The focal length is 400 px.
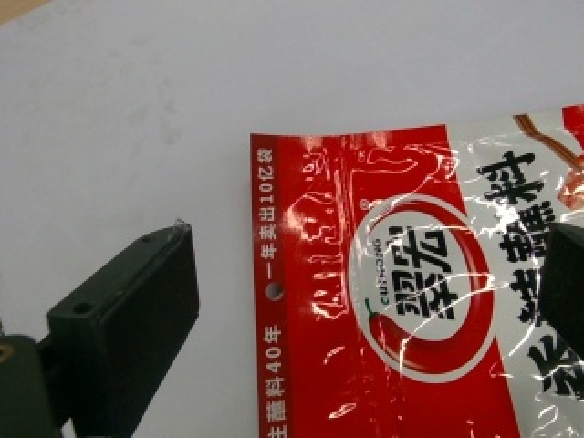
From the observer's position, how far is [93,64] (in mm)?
278

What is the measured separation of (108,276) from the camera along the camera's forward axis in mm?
75

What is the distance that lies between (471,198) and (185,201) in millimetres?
148

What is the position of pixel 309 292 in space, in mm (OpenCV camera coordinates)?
(8, 33, 178)

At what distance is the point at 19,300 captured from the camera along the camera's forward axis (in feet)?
0.694

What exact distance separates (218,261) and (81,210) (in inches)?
3.47

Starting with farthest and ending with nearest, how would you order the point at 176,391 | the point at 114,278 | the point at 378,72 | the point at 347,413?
the point at 378,72, the point at 176,391, the point at 347,413, the point at 114,278

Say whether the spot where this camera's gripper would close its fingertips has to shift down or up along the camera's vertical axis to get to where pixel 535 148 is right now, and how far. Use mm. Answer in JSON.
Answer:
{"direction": "up", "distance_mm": 42}

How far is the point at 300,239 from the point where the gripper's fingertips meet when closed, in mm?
76

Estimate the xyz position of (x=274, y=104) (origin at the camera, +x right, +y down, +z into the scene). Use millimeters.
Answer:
(-10, -68, 237)

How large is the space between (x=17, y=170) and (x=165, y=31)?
130 millimetres

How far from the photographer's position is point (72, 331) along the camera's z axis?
64 millimetres

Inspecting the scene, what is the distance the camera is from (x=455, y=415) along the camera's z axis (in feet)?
0.495

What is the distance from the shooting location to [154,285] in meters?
0.078

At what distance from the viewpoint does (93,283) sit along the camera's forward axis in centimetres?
7.3

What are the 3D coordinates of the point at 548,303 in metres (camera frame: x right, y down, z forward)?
(0.060, 0.020, 0.088)

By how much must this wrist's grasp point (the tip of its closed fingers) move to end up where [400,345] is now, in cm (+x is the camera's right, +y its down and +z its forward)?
(2.7, 4.6, 5.2)

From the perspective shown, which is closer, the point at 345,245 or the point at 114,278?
the point at 114,278

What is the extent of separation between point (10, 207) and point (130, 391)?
0.215 metres

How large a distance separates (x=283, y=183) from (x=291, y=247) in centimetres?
3.3

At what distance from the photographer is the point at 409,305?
6.71 inches

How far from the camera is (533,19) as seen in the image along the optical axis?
0.761ft

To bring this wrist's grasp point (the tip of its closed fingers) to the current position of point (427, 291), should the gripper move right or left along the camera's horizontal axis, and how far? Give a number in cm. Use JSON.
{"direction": "right", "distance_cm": 4.1}

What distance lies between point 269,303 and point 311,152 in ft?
0.257

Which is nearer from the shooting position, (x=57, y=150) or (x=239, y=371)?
(x=239, y=371)

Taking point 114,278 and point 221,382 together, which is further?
point 221,382

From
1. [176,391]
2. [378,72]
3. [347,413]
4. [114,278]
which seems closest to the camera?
[114,278]
